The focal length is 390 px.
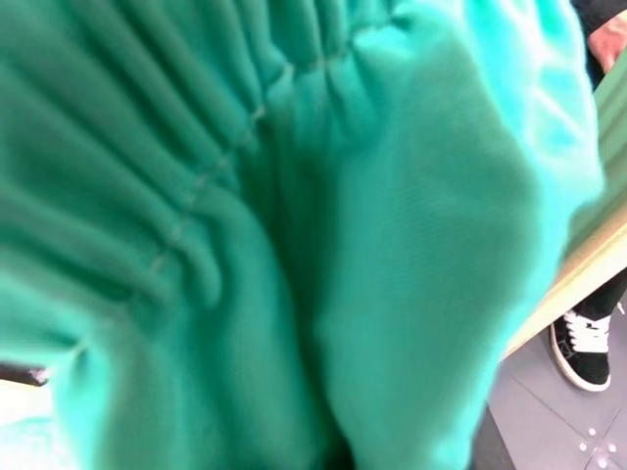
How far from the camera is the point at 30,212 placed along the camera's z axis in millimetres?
61

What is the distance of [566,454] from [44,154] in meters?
0.920

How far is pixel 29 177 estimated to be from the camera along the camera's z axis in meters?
0.060

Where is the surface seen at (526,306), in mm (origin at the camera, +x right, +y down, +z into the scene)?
(47, 16, 82)

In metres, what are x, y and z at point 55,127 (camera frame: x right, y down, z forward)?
(-0.041, -0.017, 0.061)

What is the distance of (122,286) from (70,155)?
24 millimetres

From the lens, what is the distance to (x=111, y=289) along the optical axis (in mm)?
67

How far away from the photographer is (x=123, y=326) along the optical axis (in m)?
0.067

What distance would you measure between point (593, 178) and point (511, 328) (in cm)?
4.1

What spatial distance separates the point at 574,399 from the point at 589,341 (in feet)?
0.391

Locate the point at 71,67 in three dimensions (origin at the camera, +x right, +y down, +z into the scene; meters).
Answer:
(-0.038, -0.026, 0.060)

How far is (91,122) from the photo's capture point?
0.064 m

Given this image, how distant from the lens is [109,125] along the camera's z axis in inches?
2.53

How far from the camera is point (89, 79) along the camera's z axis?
0.061 meters

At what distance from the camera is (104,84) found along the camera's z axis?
0.205 feet

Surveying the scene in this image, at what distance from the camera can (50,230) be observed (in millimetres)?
63
